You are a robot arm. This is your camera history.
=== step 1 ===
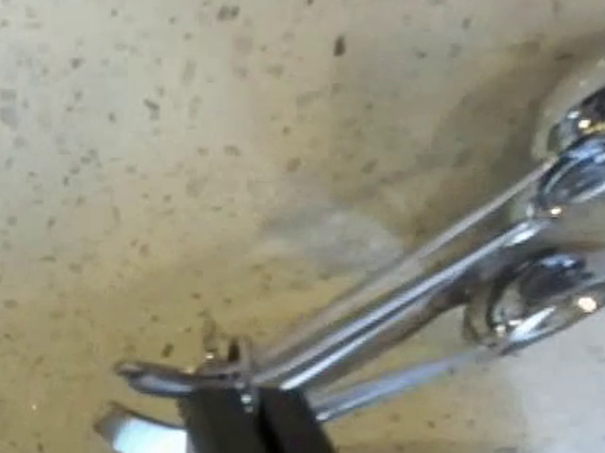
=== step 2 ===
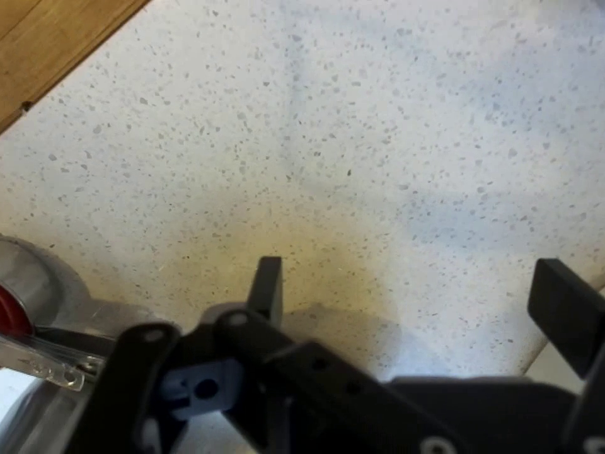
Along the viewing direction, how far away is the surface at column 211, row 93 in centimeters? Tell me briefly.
Looks like 28.3 cm.
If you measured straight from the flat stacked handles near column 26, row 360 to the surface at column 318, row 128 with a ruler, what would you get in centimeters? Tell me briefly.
About 22.4 cm, straight-line.
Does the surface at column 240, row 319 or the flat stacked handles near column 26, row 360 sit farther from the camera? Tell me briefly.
Probably the flat stacked handles near column 26, row 360.
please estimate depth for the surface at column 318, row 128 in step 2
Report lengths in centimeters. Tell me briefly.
About 28.6 cm.
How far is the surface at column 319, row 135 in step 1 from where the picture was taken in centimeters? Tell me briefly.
25.4 cm or so.
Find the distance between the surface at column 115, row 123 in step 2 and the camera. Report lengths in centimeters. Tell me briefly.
About 29.5 cm from the camera.
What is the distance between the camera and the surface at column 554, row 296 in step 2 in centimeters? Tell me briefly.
Somewhere near 14.2 cm.
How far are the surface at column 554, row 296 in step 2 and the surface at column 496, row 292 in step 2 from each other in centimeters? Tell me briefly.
It comes to 19.1 cm.
